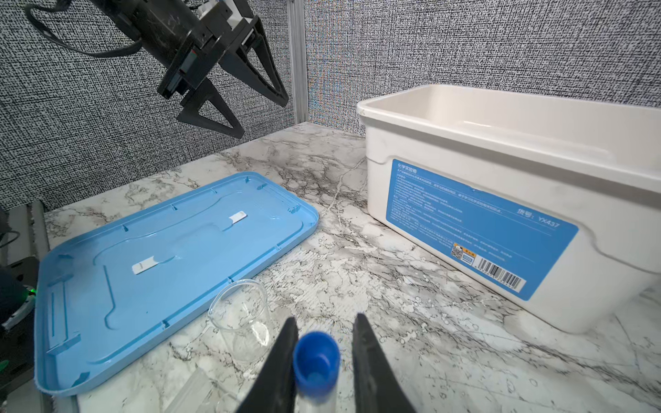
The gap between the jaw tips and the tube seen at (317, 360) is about 0.018 m.
